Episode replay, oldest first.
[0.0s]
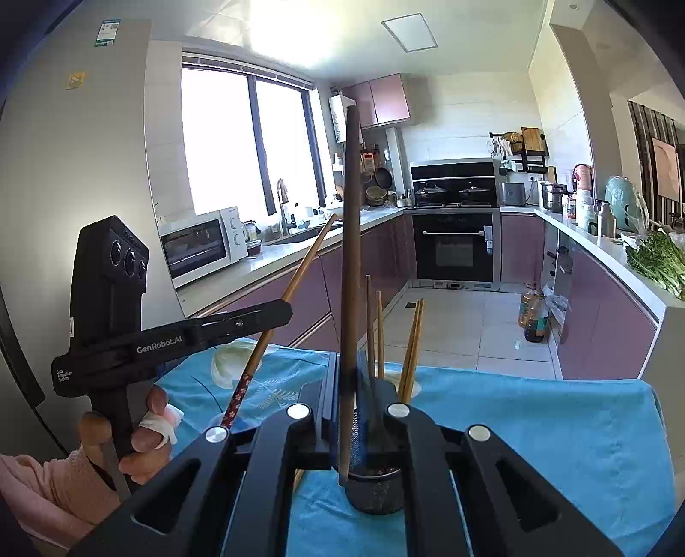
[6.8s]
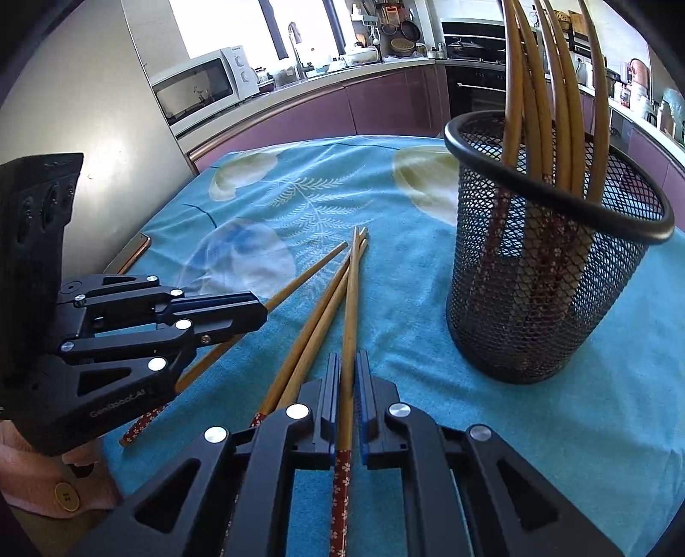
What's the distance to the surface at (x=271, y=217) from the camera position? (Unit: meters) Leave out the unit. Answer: 0.24
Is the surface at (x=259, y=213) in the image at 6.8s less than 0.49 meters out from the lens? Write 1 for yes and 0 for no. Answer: 1
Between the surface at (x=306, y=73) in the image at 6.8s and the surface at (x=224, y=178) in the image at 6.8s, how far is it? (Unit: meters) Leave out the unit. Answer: 1.39
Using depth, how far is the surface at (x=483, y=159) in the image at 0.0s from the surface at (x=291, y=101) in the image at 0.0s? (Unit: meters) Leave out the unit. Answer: 1.94
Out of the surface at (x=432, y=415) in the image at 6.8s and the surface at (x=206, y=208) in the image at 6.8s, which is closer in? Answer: surface at (x=432, y=415) in the image at 6.8s
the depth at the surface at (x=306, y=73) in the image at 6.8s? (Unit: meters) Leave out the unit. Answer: 1.13
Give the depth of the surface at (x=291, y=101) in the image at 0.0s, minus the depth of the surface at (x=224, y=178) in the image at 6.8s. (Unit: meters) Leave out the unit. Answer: 1.58
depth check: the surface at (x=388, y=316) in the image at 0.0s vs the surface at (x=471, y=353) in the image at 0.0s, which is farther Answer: surface at (x=388, y=316) in the image at 0.0s
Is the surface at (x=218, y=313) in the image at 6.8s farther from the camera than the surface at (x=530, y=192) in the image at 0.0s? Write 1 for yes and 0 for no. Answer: 0
